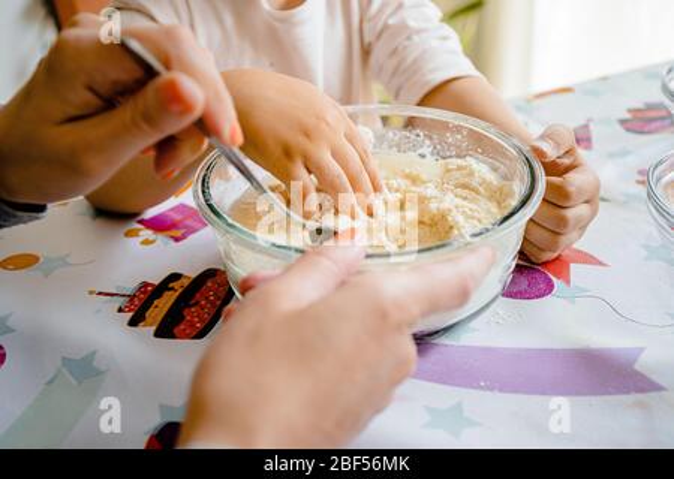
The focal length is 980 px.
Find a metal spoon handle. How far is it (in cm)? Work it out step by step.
Pixel: (222, 148)
Edge pixels: (123, 38), (325, 235)
Apparent size = sqrt((325 - 123)^2 + (235 - 38)^2) = 282 px
Physical size: about 14.9 cm
Depth = focal length * physical size / apparent size = 980 * 14.9 / 282 = 51.8 cm
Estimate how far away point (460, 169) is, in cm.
72.0
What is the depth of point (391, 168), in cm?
74.5
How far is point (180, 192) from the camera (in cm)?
80.1
